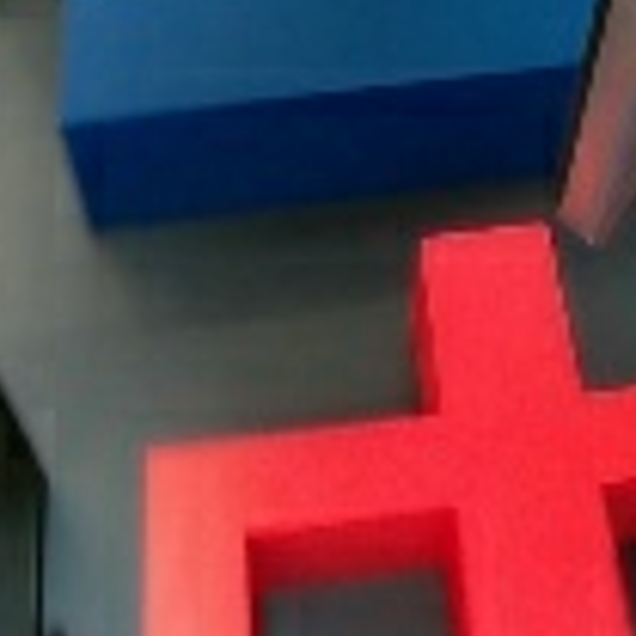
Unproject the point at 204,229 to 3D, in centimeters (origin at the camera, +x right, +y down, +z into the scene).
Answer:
(-3.0, -1.8, 25.7)

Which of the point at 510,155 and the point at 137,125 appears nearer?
the point at 137,125

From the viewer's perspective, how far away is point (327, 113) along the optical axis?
0.232 meters

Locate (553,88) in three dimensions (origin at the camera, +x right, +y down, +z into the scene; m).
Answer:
(0.059, -0.043, 0.234)

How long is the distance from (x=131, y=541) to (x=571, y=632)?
10.0cm

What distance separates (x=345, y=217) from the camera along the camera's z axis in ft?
0.845

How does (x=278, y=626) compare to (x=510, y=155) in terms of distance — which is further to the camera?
(x=510, y=155)

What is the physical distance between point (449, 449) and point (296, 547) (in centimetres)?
3.5

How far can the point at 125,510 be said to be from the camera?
0.755ft

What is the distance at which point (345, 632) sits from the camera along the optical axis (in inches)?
8.61

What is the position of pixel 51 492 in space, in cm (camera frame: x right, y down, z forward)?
(-6.3, 3.0, 23.2)

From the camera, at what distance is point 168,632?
7.46 inches

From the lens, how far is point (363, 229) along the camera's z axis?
0.256 meters

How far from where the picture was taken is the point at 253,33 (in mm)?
234

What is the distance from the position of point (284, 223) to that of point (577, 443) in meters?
0.093

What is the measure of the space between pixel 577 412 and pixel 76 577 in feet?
0.379

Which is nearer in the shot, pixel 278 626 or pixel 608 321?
pixel 278 626

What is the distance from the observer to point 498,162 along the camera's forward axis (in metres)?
0.254

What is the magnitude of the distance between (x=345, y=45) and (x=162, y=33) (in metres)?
0.046

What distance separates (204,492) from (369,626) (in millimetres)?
47

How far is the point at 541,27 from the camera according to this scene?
232 mm
